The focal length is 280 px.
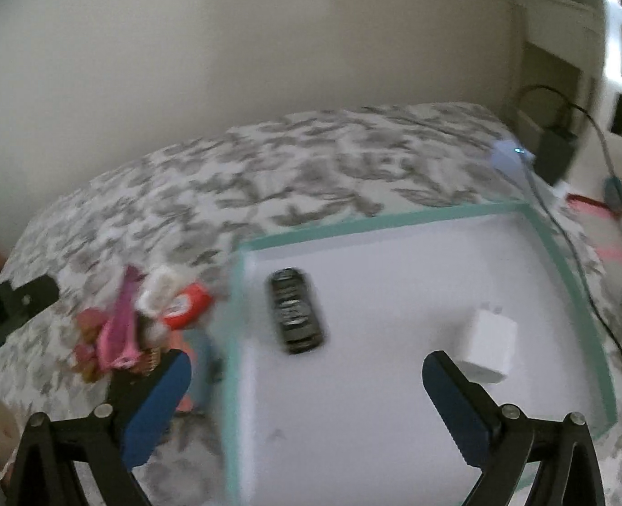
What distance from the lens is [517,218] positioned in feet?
0.76

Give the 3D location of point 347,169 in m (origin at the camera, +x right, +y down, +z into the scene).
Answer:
(0.045, -0.103, 0.331)

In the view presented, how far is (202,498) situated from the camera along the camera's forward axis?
137mm

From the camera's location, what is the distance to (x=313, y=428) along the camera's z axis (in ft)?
0.54

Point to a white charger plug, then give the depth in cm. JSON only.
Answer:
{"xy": [488, 345], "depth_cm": 15.2}

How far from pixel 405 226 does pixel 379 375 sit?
13.1 cm

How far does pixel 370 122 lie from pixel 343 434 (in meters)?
0.42

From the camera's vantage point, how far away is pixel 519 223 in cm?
23.1

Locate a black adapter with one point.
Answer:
[556, 149]

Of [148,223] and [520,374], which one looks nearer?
[520,374]

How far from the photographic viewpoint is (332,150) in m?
0.36

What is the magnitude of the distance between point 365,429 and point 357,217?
0.20m

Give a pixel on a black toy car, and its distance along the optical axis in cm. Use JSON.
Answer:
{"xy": [297, 311], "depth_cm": 19.3}

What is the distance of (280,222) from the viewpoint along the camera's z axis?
0.29 meters

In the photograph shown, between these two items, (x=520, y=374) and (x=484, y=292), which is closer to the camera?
(x=520, y=374)

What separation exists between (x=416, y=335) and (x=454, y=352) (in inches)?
1.33

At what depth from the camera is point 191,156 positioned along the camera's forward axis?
442 millimetres

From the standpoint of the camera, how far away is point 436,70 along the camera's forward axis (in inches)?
16.25

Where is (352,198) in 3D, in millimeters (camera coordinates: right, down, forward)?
(45, -60, 300)

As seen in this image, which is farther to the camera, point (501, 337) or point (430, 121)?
point (430, 121)
